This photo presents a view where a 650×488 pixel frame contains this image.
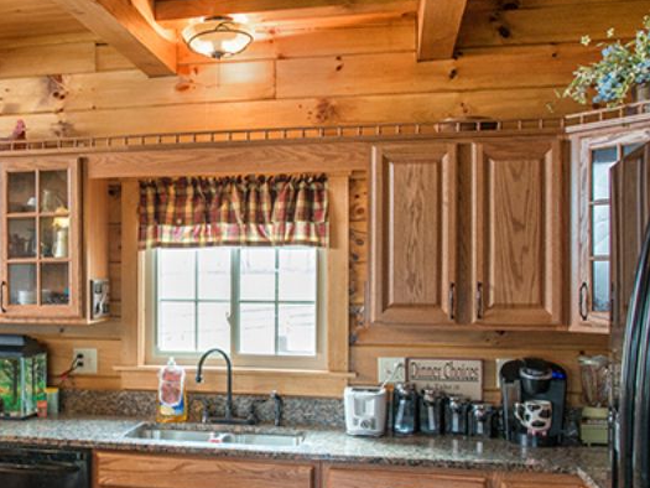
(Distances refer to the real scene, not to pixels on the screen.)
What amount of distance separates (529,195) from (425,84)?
709mm

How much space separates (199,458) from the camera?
270 centimetres

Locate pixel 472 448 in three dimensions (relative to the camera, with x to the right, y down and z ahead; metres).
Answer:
(0.55, 0.79, 2.80)

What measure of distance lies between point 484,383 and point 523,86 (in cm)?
127

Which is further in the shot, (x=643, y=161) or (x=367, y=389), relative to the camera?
(x=367, y=389)

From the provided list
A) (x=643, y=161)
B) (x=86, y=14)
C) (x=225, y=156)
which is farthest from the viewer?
(x=225, y=156)

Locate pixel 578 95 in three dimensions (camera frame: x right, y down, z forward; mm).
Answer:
(911, -536, 2843)

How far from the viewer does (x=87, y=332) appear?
10.9ft

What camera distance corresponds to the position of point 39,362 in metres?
3.20

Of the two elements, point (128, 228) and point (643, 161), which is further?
point (128, 228)

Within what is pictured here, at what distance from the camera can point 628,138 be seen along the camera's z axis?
8.76 ft

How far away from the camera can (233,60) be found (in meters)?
3.34

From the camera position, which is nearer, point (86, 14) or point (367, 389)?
point (86, 14)

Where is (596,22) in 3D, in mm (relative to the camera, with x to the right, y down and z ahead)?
(1084, -896, 3193)

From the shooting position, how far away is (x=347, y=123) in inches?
129

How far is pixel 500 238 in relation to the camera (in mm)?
2897

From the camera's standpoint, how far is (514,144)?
2913mm

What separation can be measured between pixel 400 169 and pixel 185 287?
1.17 m

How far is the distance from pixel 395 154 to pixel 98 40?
1.56 metres

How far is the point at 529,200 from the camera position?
2.89 metres

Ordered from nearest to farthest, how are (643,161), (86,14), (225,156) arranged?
(643,161) < (86,14) < (225,156)

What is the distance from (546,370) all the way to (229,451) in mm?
1292

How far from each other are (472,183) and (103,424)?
1864 millimetres
